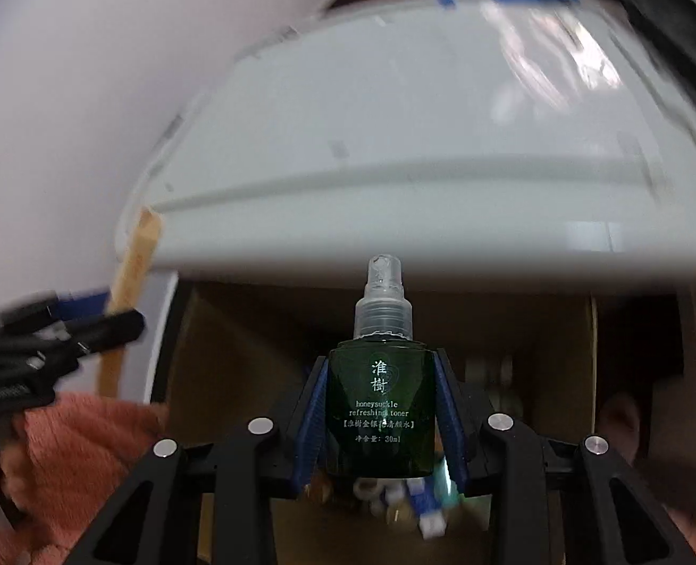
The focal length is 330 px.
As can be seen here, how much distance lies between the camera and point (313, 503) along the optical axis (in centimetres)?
45.1

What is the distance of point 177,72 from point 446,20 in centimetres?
68.0

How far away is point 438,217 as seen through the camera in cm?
18.8

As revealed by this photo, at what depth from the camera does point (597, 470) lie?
49 millimetres

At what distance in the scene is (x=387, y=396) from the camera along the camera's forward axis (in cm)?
9.9

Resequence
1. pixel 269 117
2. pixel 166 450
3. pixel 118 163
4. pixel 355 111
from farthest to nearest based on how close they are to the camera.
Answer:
pixel 118 163, pixel 269 117, pixel 355 111, pixel 166 450

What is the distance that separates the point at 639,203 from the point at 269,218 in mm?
260

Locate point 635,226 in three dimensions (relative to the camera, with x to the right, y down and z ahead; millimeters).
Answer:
(166, -34, 134)

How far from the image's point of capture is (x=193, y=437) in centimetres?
30.6

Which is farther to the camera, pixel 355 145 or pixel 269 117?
pixel 269 117

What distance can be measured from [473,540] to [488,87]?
0.562 meters

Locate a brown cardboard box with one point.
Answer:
(538, 335)

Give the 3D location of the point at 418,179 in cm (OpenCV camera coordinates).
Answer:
(4.5, -6.8, 20.5)

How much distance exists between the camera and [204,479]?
6.6 cm

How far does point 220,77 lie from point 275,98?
0.752 ft

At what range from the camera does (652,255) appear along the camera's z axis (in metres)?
0.123

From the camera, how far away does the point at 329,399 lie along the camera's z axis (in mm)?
106

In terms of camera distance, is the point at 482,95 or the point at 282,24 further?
the point at 282,24
